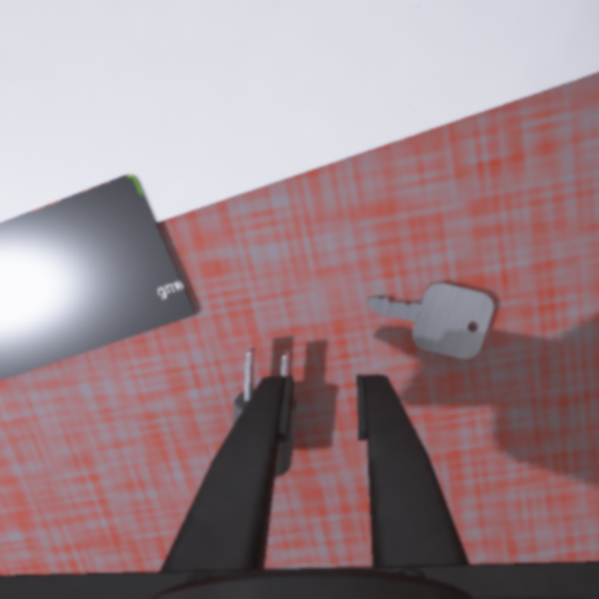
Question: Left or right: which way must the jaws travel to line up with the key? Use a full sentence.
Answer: In the photo, the key is found to the right of the gripper.

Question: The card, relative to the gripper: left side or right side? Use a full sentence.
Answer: To reach the card, the hand has to go left.

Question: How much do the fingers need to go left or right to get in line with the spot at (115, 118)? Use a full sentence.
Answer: With respect to the gripper tips, the lateral displacement of the spot at (115, 118) is 70 mm left.

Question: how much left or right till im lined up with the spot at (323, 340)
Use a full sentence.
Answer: For the fingers to line up with the spot at (323, 340), the hand should shift 2 mm left.

